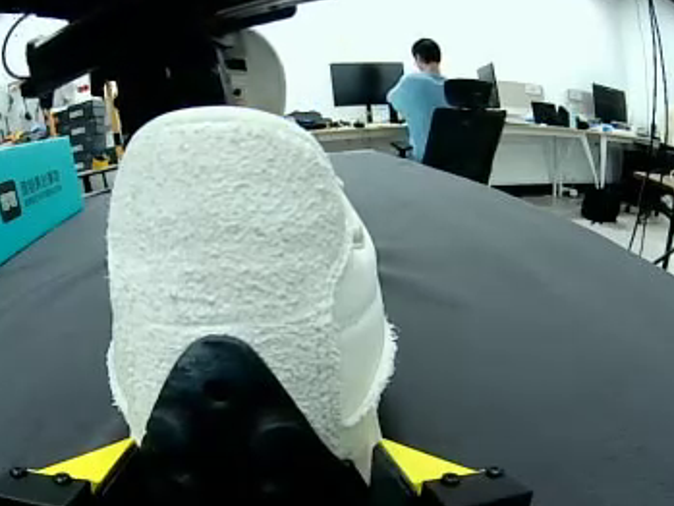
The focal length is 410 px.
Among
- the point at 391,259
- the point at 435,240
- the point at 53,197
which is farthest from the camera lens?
the point at 53,197

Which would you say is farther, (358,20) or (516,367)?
(358,20)

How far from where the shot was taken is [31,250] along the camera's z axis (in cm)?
44.9

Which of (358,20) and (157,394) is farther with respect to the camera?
(358,20)

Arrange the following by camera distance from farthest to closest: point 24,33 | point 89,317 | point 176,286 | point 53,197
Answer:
point 24,33
point 53,197
point 89,317
point 176,286

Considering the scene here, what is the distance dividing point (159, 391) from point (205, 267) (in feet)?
0.092

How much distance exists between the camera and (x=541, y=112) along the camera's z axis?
10.237 feet

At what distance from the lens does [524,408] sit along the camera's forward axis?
0.500 feet

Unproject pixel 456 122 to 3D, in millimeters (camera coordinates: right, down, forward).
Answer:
(630, -666, 1964)

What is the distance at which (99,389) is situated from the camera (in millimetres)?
172

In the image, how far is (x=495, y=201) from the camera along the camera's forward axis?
48.3cm

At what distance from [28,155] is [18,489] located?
0.648 m

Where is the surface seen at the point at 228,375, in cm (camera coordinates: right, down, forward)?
(-2.0, 2.3, 7.3)

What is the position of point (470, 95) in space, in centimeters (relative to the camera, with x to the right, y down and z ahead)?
(72.4, -82.4, 196.1)

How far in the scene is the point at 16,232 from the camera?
446mm

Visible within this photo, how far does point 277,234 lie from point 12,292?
0.377m

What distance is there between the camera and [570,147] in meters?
3.657

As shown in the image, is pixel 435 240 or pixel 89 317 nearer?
pixel 89 317

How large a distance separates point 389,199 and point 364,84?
2.863 metres

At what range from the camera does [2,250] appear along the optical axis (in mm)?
407

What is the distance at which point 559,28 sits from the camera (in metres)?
3.283

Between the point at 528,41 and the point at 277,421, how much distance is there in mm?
4306

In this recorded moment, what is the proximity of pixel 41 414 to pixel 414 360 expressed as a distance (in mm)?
187
